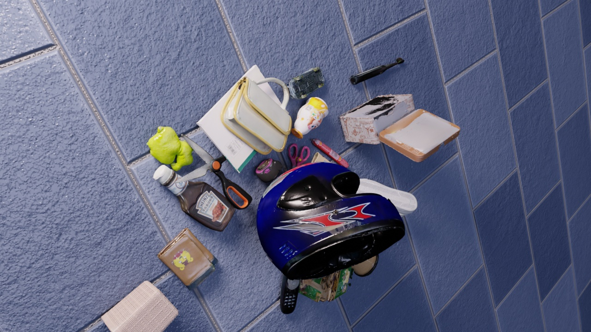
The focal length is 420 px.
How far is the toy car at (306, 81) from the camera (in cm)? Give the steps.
Endpoints: (289, 92), (323, 75)
Physical span: about 9.4 cm
Span in the image = sqrt((323 - 289)^2 + (92 - 75)^2) = 38 px
Depth = focal length * physical span / span in the image = 420 * 9.4 / 38 = 103.9 cm
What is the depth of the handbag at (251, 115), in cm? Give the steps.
Endpoints: (264, 78), (264, 154)
Physical span: about 17.2 cm
Span in the image = 154 - 78 = 76 px
Depth = focal length * physical span / span in the image = 420 * 17.2 / 76 = 95.1 cm
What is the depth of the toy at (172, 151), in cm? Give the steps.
Endpoints: (157, 128), (192, 162)
Physical span: about 10.2 cm
Span in the image = sqrt((192 - 157)^2 + (162 - 128)^2) = 49 px
Depth = focal length * physical span / span in the image = 420 * 10.2 / 49 = 87.4 cm
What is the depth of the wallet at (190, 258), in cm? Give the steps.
Endpoints: (171, 241), (205, 277)
Physical span: about 11.1 cm
Span in the image = sqrt((205 - 171)^2 + (277 - 241)^2) = 50 px
Depth = focal length * physical span / span in the image = 420 * 11.1 / 50 = 93.2 cm
